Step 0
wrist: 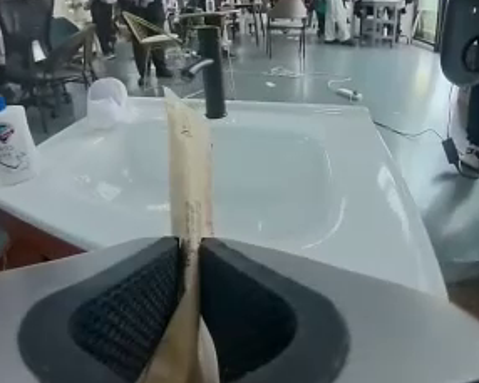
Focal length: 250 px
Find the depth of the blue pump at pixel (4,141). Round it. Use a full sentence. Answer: The blue pump at pixel (4,141) has a depth from the camera of 26 cm.
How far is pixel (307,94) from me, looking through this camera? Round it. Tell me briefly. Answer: Measured from the camera, pixel (307,94) is 190 cm away.
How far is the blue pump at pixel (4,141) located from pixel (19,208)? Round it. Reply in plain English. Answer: Straight-line distance, the blue pump at pixel (4,141) to pixel (19,208): 10 cm.
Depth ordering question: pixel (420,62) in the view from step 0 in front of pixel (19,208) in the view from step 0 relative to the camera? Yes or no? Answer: No.
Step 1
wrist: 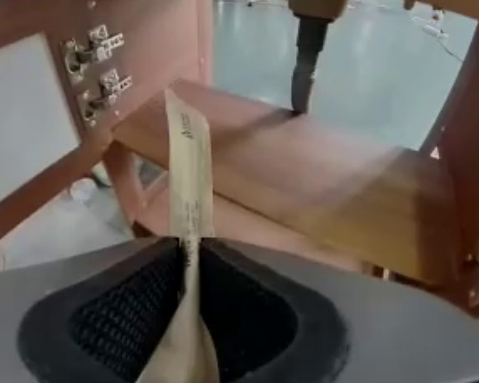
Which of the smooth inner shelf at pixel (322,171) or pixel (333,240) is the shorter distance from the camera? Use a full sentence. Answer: Of the smooth inner shelf at pixel (322,171) and pixel (333,240), the shallower in depth is pixel (333,240).
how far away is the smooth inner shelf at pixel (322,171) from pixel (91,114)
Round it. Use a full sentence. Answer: The smooth inner shelf at pixel (322,171) lies at a distance from pixel (91,114) of about 34 cm.
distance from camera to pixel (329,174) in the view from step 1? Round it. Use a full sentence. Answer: The camera's distance to pixel (329,174) in the view from step 1 comes out to 37 cm.
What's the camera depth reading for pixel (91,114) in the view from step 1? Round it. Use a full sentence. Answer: Judging by eye, pixel (91,114) in the view from step 1 is 31 cm from the camera.
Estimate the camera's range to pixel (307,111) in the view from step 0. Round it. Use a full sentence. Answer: Pixel (307,111) in the view from step 0 is at a depth of 48 cm.
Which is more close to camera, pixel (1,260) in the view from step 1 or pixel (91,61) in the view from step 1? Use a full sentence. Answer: Between pixel (91,61) in the view from step 1 and pixel (1,260) in the view from step 1, the nearer to the camera turns out to be pixel (91,61) in the view from step 1.
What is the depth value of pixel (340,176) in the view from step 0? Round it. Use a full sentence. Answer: The camera's distance to pixel (340,176) in the view from step 0 comes out to 33 cm.
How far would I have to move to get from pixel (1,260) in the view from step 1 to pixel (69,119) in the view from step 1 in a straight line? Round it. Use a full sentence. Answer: The vector from pixel (1,260) in the view from step 1 to pixel (69,119) in the view from step 1 has a length of 66 cm.
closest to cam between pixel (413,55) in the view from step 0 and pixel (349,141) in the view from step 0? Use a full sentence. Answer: The nearer to the camera, of pixel (413,55) in the view from step 0 and pixel (349,141) in the view from step 0, is pixel (349,141) in the view from step 0.
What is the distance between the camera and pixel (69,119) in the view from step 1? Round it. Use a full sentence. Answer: Along the camera's viewing axis, pixel (69,119) in the view from step 1 is 28 cm out.
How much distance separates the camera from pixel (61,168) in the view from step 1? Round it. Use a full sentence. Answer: The camera is separated from pixel (61,168) in the view from step 1 by 31 cm.
